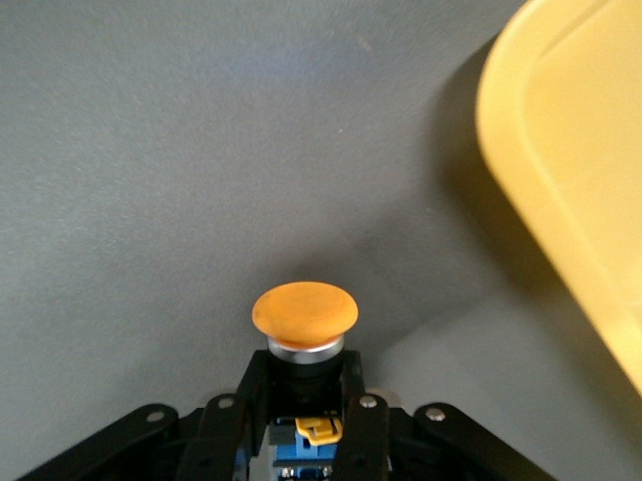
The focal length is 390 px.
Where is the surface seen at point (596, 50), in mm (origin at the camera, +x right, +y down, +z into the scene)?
(105, -74, 149)

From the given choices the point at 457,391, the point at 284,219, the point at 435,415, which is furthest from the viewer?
the point at 457,391

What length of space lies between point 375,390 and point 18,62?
0.189 metres

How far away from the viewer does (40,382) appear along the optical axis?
0.171m

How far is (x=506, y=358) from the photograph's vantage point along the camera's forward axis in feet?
0.635

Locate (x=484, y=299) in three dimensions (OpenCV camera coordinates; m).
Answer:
(0.075, 0.027, 0.182)

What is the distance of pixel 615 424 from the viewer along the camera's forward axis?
215mm

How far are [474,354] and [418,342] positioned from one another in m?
0.031

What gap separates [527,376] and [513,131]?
0.446 ft

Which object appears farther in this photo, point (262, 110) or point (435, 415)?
point (262, 110)

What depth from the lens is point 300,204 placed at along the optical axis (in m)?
0.159

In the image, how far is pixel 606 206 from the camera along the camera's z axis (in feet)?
0.557

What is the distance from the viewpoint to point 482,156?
0.160m

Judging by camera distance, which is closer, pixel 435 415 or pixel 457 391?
pixel 435 415

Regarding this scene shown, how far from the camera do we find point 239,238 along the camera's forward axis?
16.1 cm

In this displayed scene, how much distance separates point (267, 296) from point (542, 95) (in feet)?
0.436

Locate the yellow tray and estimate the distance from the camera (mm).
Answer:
(572, 179), 164 mm

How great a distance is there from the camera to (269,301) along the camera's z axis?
0.145 meters

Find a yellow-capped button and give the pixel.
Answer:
[304, 312]
